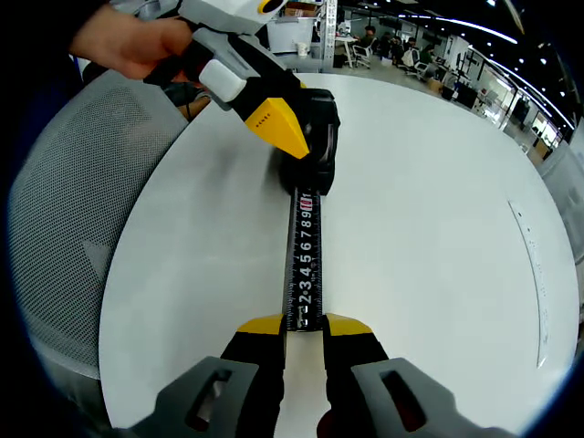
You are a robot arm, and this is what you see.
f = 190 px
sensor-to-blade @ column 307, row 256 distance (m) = 0.132
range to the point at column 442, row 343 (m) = 0.104
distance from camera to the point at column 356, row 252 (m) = 0.151
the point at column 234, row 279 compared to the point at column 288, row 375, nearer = point at column 288, row 375
